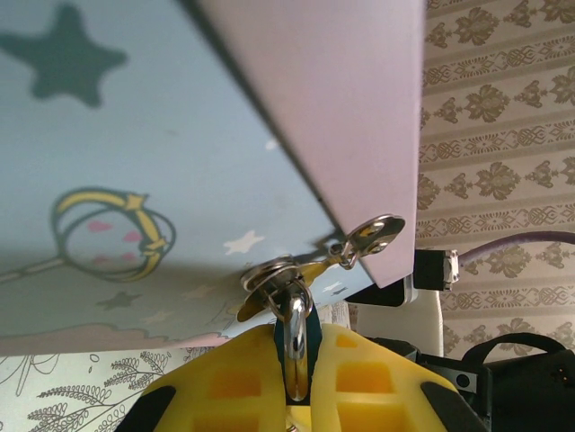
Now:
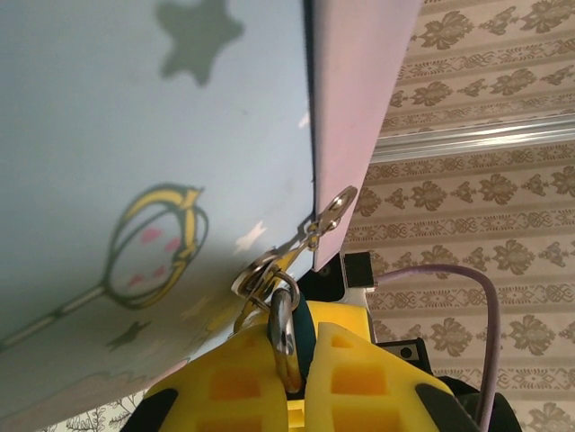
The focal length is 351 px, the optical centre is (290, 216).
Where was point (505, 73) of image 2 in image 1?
out of view
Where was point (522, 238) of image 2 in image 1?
out of view
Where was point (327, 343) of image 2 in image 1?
moved
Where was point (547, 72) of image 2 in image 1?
out of view
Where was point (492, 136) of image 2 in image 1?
out of view
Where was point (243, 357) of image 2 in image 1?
on the gripper
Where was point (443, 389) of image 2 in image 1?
on the gripper
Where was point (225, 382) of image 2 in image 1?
on the gripper
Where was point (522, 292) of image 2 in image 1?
out of view
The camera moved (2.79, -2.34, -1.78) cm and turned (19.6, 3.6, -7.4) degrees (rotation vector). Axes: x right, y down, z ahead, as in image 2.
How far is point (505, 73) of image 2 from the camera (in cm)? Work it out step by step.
Match in image 1: out of view, so can't triangulate
Depth ≈ 58.9 cm
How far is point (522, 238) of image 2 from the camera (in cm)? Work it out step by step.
Match in image 1: out of view, so can't triangulate
Depth ≈ 67.2 cm
